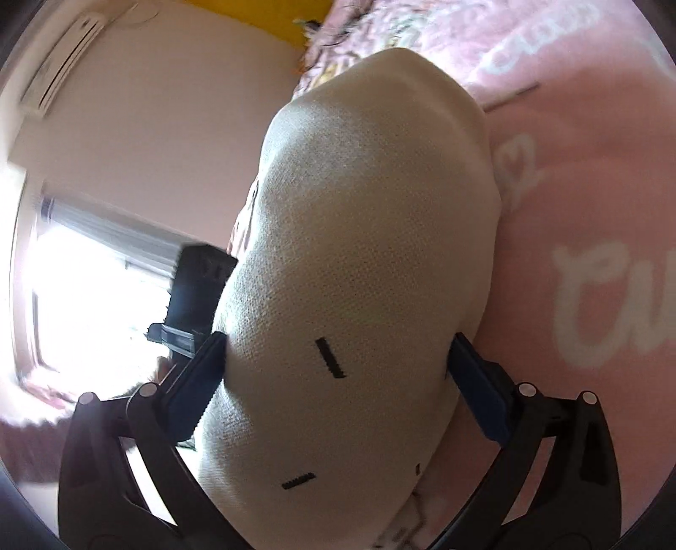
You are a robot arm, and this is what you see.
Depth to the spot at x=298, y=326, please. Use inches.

3.6

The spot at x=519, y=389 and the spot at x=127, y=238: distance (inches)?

84.8

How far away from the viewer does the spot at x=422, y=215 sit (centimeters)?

10.1

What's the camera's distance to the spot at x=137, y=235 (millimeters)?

1503

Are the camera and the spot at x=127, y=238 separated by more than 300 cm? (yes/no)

No.

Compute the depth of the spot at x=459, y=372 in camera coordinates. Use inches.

3.7

